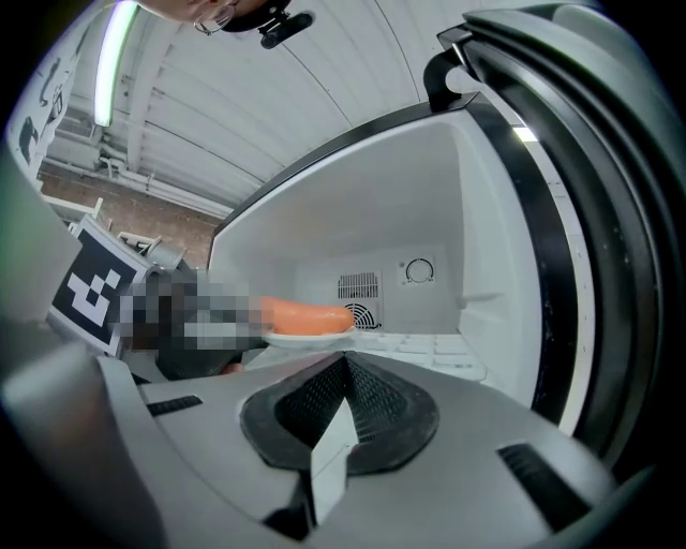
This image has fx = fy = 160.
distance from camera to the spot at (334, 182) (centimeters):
13.4
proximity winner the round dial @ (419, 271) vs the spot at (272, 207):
spot at (272, 207)
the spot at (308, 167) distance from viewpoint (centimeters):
12.6
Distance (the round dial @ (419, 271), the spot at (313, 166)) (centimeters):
21.8
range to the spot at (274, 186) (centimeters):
15.2
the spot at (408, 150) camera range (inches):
3.8
